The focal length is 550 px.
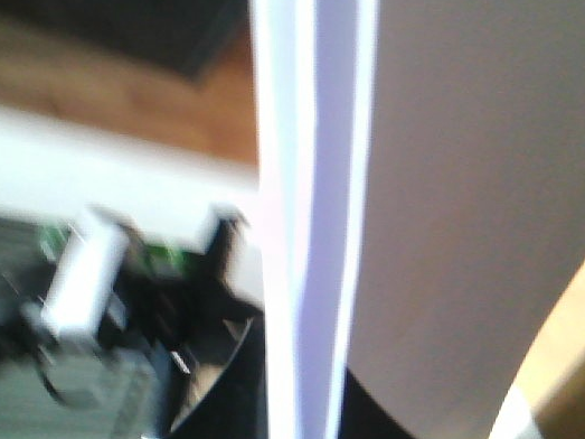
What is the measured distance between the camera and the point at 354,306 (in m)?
0.153

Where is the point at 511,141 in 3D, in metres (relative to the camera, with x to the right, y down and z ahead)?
(0.053, -0.019, 0.135)

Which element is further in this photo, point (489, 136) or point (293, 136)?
point (489, 136)

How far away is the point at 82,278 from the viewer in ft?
0.984

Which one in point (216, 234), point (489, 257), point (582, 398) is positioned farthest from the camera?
point (216, 234)

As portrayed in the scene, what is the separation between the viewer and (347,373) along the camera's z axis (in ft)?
0.354

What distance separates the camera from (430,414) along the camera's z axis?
0.654 ft

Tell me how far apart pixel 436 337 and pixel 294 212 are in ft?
0.359

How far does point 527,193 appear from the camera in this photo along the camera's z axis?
0.149 metres

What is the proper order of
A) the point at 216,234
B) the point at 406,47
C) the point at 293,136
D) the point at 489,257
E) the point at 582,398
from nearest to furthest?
the point at 293,136 < the point at 406,47 < the point at 489,257 < the point at 582,398 < the point at 216,234

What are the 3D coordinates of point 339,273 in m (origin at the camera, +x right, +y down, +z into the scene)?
(0.007, 0.008, 0.079)

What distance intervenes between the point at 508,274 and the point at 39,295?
0.256 meters

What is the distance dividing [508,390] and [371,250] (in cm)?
12.1

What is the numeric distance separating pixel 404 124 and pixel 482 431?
175mm

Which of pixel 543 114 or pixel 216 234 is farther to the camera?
pixel 216 234

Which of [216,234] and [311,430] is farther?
[216,234]

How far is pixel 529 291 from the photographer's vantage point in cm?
17.6

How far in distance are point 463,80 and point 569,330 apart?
7.98 inches

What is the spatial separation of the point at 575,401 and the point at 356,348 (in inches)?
6.29

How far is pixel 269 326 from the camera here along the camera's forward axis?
0.375 feet

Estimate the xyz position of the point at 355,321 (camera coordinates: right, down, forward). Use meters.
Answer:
(0.018, 0.029, 0.156)

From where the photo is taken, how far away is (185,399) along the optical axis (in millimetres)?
331

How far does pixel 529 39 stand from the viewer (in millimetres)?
120
